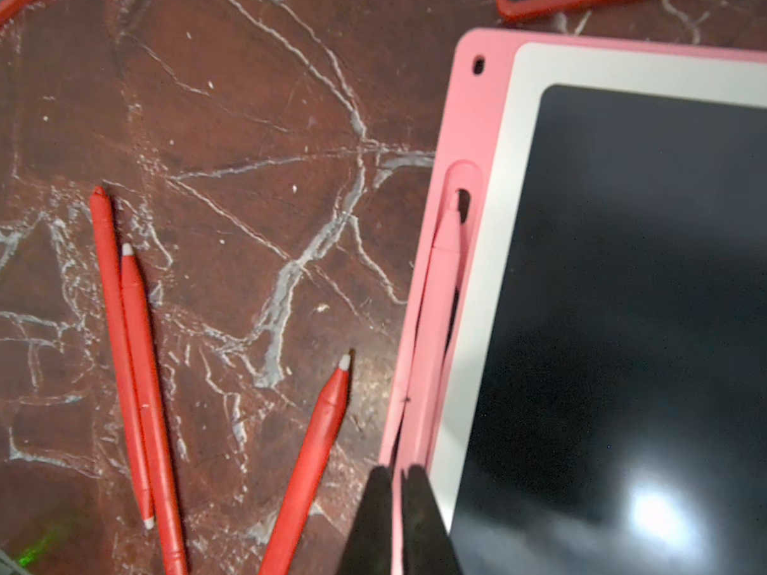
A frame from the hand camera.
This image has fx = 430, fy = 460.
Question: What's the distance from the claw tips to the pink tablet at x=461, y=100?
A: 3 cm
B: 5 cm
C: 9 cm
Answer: C

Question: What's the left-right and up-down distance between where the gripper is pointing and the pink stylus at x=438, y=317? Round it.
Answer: Right: 1 cm; up: 2 cm

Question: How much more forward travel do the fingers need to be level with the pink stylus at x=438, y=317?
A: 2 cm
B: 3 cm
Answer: B

